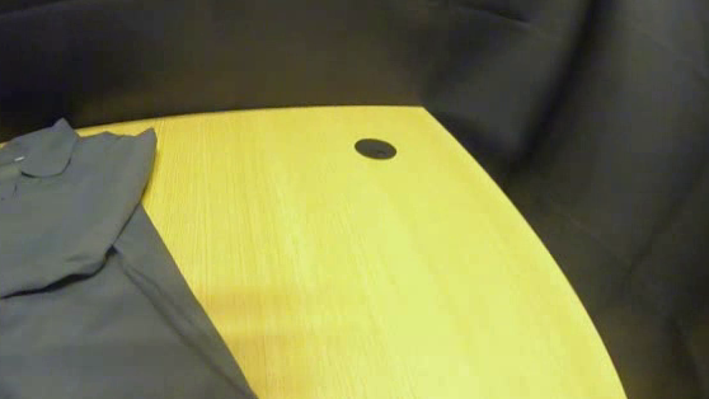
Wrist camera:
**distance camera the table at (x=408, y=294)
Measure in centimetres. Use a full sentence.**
The camera sees the table at (x=408, y=294) at a depth of 34.0 centimetres.

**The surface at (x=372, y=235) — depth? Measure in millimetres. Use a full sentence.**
Along the camera's viewing axis, the surface at (x=372, y=235) is 395 millimetres out.

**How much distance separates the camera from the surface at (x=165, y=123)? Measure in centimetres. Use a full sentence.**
In camera coordinates, the surface at (x=165, y=123) has a depth of 55.1 centimetres.

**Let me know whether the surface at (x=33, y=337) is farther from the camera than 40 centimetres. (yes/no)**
No

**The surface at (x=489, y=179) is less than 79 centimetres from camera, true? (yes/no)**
Yes

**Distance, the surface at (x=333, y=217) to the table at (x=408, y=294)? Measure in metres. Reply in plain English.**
Straight-line distance, the surface at (x=333, y=217) to the table at (x=408, y=294): 0.121 metres.

